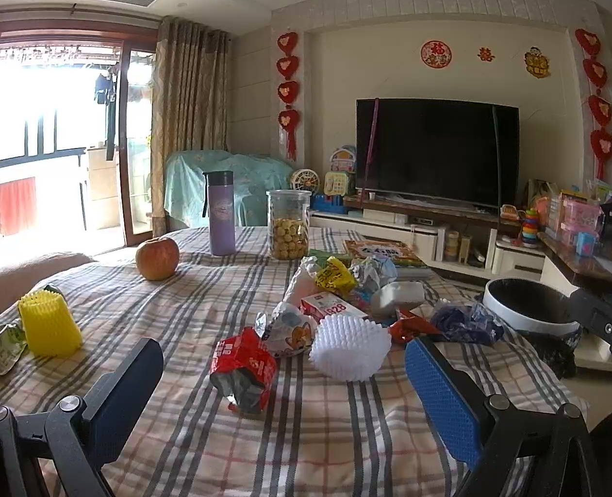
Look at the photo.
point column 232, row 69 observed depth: 2638 mm
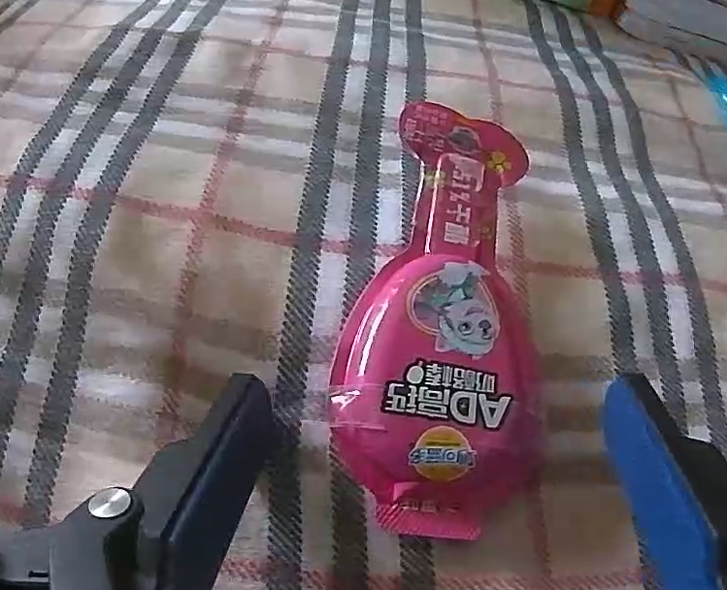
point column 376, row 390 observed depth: 108 mm
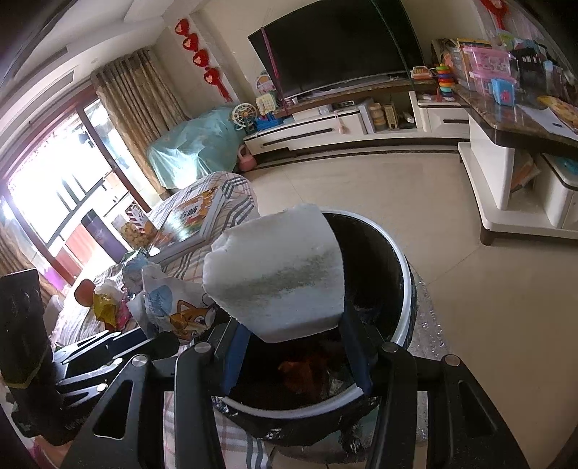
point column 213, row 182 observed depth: 586 mm
